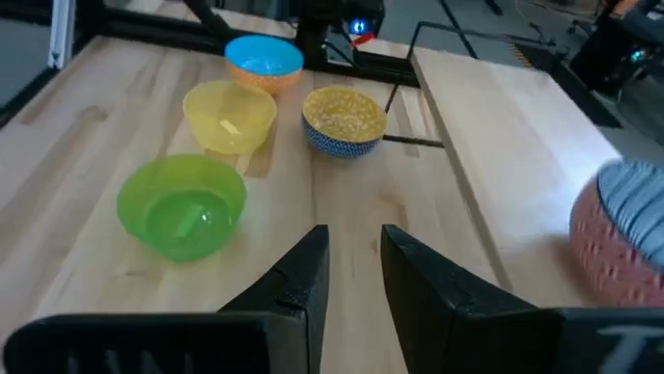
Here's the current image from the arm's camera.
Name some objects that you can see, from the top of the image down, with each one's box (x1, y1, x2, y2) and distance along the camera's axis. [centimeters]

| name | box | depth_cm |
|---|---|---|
| blue and orange bowl | [225, 35, 303, 95] | 54.9 |
| yellow plastic bowl | [227, 61, 301, 95] | 49.7 |
| yellow plastic bowl | [183, 80, 277, 155] | 46.7 |
| blue and orange bowl | [303, 87, 387, 159] | 51.2 |
| green plastic bowl | [117, 155, 246, 262] | 37.0 |
| pink textured bowl | [571, 170, 664, 306] | 19.0 |

